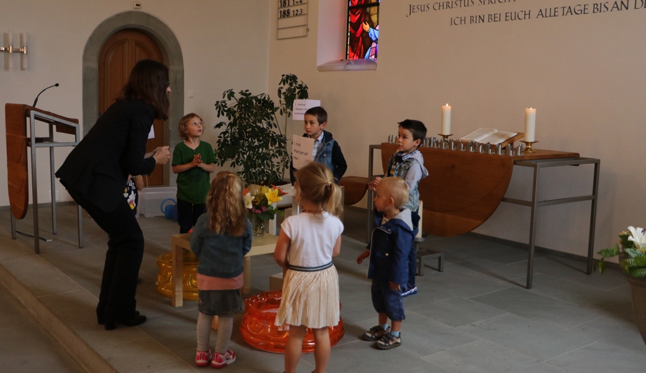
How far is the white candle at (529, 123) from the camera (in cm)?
453.7
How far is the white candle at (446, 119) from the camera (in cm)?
493.0
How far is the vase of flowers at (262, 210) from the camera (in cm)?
355.5
